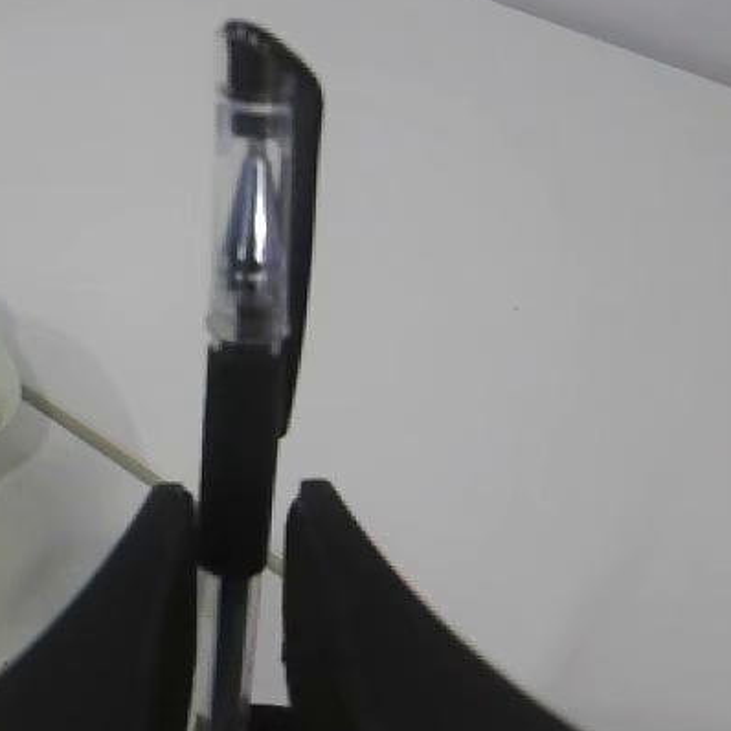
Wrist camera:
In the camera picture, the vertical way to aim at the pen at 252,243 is up.
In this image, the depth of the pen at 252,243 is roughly 99 millimeters.
